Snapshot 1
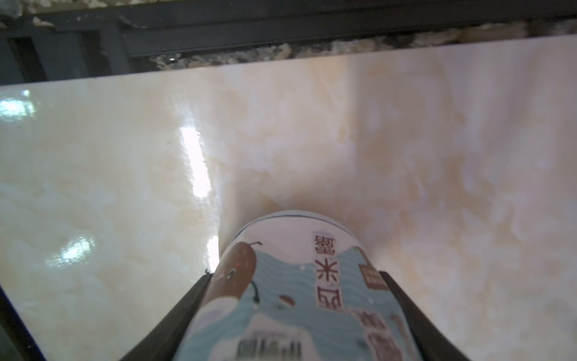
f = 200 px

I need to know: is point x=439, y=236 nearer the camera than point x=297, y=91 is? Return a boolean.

False

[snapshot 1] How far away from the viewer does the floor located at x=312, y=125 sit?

From where the picture was taken, the floor located at x=312, y=125 is about 89 mm away.

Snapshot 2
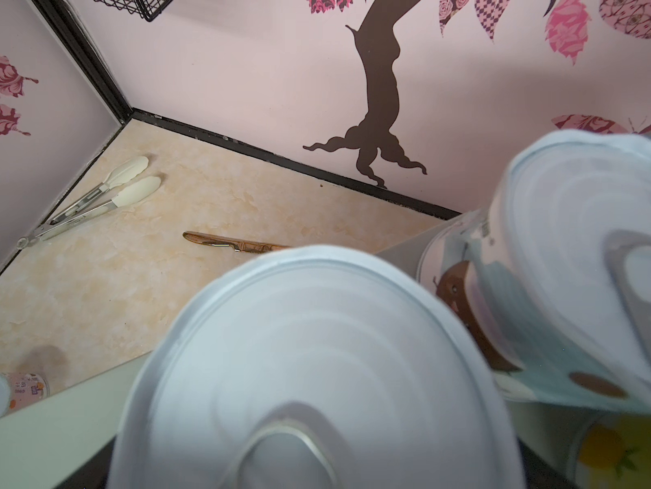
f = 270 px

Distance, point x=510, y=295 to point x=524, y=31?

Straight-line distance, point x=510, y=295 to point x=524, y=31: 396 mm.

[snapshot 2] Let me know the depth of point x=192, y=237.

Looking through the camera, point x=192, y=237 is about 499 mm away.

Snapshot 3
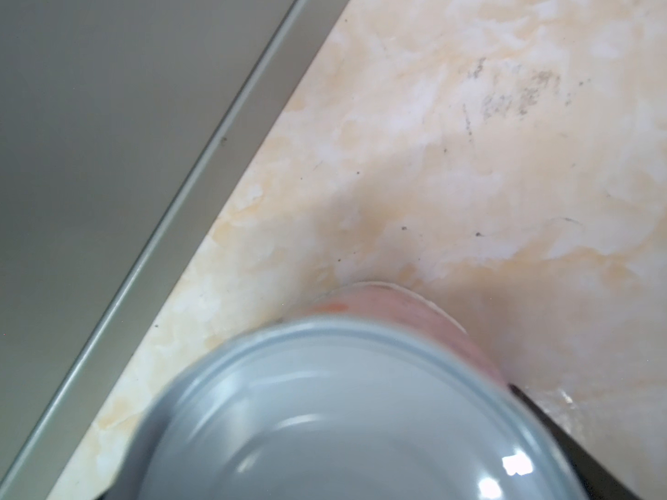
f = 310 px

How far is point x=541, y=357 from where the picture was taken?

Looking through the camera, point x=541, y=357 is about 94 mm away.

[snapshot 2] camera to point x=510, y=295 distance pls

Point x=510, y=295 appears at a camera distance of 74 mm.

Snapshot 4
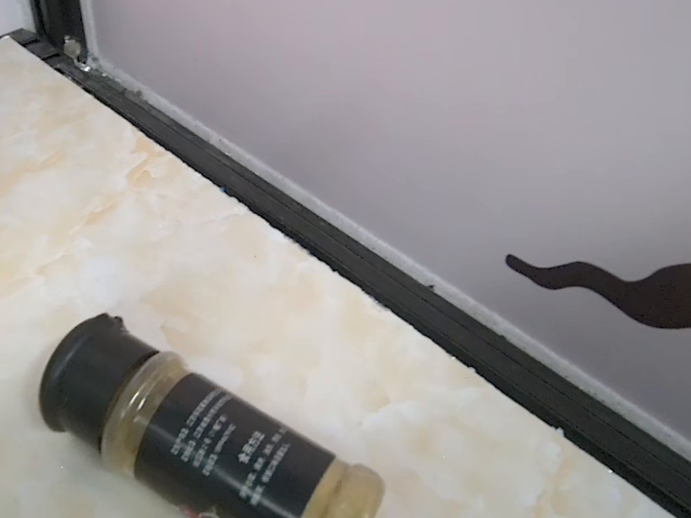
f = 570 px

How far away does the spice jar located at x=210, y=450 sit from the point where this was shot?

The camera sees the spice jar located at x=210, y=450 at a depth of 151 mm.

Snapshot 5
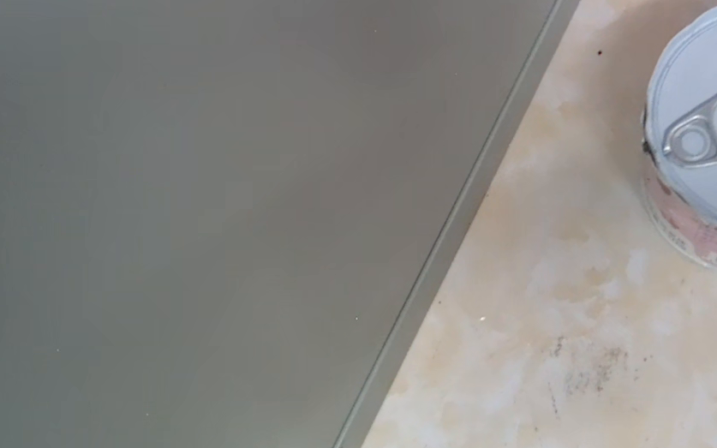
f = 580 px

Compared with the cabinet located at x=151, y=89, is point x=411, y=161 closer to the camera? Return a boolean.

False

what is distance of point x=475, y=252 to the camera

Looking through the camera, point x=475, y=252 is about 243 mm away.

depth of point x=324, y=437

The distance between the camera and point x=324, y=437 comes out to 221 mm.

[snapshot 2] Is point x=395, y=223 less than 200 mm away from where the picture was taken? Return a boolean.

False

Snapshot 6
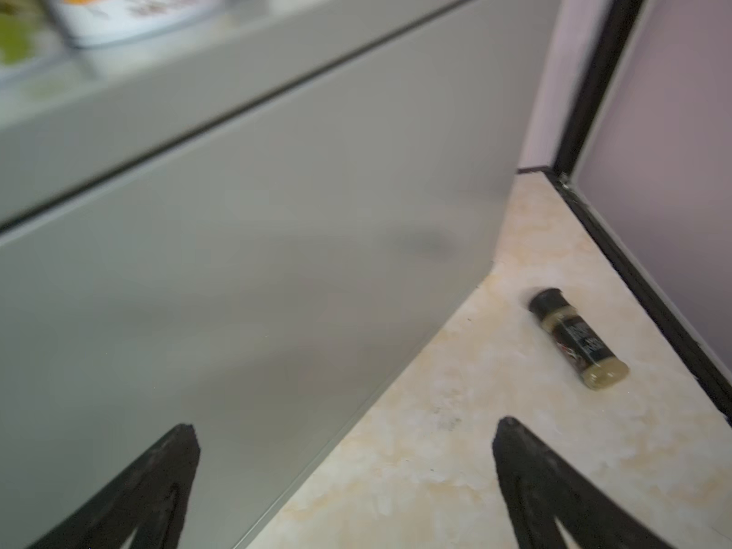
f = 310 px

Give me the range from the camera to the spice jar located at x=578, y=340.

The spice jar located at x=578, y=340 has a depth from the camera of 355 mm.

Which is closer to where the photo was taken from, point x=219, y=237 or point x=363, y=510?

Of point x=219, y=237 and point x=363, y=510, the shallower in depth is point x=219, y=237.

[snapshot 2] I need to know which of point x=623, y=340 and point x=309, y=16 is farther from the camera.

Depth comparison of point x=623, y=340 and point x=309, y=16: the farther is point x=309, y=16.

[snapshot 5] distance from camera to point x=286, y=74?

The picture puts point x=286, y=74 at a depth of 128 mm.

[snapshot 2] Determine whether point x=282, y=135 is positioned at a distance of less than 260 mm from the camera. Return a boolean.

False

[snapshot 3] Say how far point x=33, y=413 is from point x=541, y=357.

The actual distance between point x=33, y=413 and point x=541, y=357 is close to 156 mm.

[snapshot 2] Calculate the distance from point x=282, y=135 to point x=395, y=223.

distance from point x=282, y=135 to point x=395, y=223 is roughly 290 mm

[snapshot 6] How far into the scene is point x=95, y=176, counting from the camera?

From where the picture was taken, point x=95, y=176 is about 84 mm away.

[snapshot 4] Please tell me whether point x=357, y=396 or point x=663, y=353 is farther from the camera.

Of point x=357, y=396 and point x=663, y=353, the more remote from the camera is point x=663, y=353.

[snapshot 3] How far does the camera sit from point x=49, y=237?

The camera depth at point x=49, y=237 is 77 mm.

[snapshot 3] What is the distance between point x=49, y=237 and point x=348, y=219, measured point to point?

The distance from point x=49, y=237 to point x=348, y=219 is 78 mm.

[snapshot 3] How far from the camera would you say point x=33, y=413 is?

Looking through the camera, point x=33, y=413 is about 106 mm away.

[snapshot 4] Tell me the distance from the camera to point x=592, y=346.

Point x=592, y=346 has a depth from the camera of 294 mm.

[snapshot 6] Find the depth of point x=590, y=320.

The depth of point x=590, y=320 is 403 mm.

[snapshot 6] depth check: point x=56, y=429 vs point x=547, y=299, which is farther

Checking point x=56, y=429 against point x=547, y=299, the farther from the camera turns out to be point x=547, y=299.

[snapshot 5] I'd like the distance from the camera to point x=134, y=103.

In camera coordinates, point x=134, y=103 has a depth of 105 mm.

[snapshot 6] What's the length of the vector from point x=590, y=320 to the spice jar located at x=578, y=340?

Taking depth into account, point x=590, y=320 and the spice jar located at x=578, y=340 are 68 mm apart.

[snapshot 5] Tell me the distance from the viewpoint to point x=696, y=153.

From where the picture was taken, point x=696, y=153 is about 158 mm away.

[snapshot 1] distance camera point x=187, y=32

Along the camera's viewing axis, point x=187, y=32 is 91 mm out.

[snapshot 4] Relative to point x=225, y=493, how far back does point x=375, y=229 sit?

Behind point x=225, y=493, at a greater camera distance, sits point x=375, y=229, by 198 mm.

